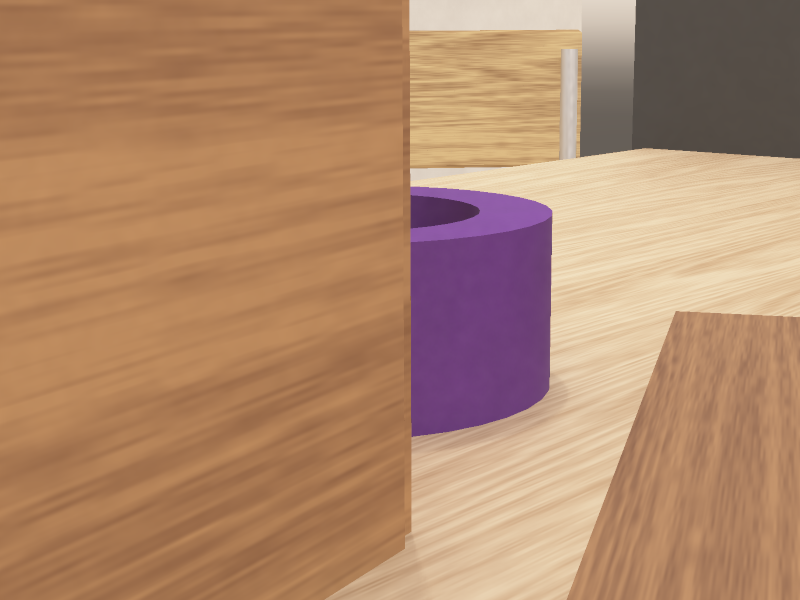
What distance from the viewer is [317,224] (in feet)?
0.771

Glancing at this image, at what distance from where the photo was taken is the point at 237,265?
0.217 m

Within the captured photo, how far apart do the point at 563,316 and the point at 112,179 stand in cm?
30.2

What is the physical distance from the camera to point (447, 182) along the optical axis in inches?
33.62

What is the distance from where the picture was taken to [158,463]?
0.675ft

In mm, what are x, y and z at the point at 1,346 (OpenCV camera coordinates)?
(-50, 6, 177)

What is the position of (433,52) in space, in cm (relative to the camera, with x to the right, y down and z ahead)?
(5.3, -39.4, 224.6)

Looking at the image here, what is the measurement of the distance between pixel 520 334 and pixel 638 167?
1.941ft

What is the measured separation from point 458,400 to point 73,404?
0.169 metres

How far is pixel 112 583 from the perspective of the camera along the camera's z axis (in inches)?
7.86

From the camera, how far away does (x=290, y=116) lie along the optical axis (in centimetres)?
22.5

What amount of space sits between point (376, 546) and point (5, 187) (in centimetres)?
11.5

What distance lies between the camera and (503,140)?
2.282 m

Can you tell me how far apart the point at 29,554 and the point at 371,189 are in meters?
0.094

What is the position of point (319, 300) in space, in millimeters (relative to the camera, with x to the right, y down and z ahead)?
(-14, 0, 238)

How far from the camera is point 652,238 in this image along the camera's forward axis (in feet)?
2.100

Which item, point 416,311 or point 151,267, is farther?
point 416,311

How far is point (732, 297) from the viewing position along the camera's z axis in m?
0.508

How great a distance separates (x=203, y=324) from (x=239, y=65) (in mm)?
39

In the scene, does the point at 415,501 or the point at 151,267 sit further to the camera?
the point at 415,501

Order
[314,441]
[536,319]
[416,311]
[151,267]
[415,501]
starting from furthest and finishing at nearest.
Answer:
[536,319], [416,311], [415,501], [314,441], [151,267]

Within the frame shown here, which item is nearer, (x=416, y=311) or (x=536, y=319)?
(x=416, y=311)

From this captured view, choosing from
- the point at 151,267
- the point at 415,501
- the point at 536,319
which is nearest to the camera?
the point at 151,267
